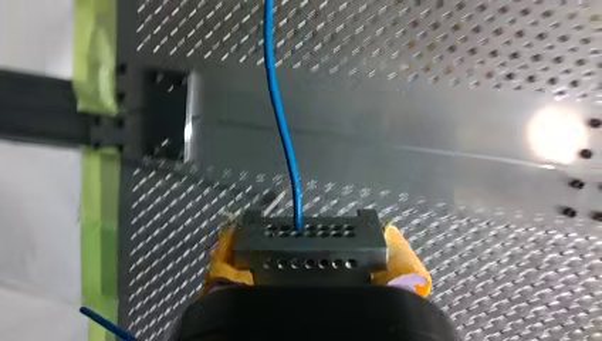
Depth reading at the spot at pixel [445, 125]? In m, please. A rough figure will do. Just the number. 0.44
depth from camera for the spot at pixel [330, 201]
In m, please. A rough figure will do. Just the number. 0.48
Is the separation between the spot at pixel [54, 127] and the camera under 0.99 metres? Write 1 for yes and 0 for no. 1
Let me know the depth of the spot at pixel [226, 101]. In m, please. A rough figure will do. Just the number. 0.48
